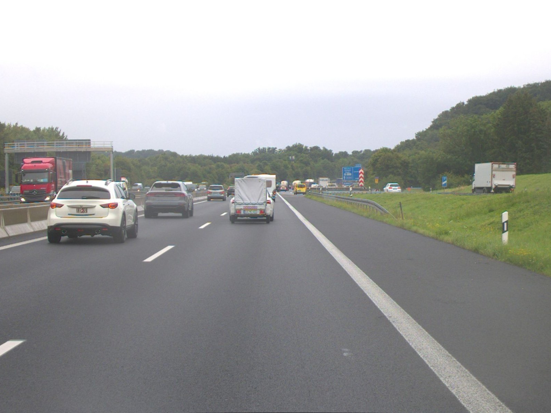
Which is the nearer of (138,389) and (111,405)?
(111,405)

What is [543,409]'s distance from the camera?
8163 mm

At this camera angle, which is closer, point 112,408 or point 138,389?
point 112,408

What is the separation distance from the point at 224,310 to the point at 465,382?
5.71 m

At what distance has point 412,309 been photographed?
47.8 feet

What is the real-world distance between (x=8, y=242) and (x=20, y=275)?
444 inches

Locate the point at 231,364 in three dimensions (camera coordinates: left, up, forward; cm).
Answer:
(37, -134, 1005)

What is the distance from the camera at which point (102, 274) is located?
19702 millimetres

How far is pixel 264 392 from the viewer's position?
8.72m

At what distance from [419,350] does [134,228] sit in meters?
20.1

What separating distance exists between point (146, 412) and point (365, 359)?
2922 mm

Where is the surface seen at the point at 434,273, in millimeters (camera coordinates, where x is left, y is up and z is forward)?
(-2730, -1143, 20304)

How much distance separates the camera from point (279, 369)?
9.75 meters

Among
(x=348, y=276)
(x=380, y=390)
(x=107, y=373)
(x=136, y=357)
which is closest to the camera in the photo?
(x=380, y=390)

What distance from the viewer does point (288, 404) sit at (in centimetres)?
832

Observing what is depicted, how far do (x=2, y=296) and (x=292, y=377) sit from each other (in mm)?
7588

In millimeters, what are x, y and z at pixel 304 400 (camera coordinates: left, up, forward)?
(-206, -1375, 8401)

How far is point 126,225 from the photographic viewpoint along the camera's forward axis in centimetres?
2957

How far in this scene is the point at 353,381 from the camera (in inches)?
364

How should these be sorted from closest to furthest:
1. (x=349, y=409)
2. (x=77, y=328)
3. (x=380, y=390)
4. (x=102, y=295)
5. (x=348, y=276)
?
1. (x=349, y=409)
2. (x=380, y=390)
3. (x=77, y=328)
4. (x=102, y=295)
5. (x=348, y=276)

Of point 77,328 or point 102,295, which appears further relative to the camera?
point 102,295

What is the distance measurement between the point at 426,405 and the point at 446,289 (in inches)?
361

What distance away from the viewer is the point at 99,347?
35.7 feet
